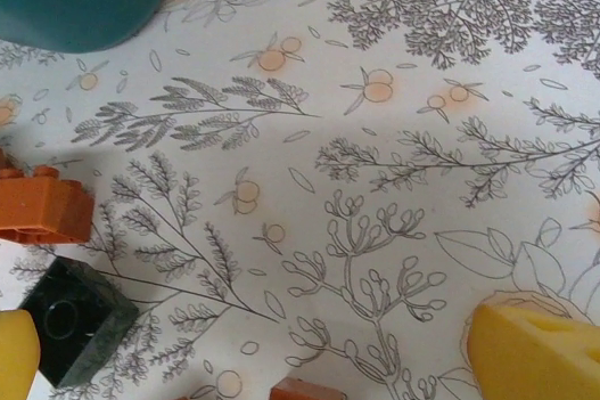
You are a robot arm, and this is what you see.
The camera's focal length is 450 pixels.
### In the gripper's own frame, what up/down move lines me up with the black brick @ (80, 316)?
40 millimetres down

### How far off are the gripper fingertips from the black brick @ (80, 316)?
84 millimetres

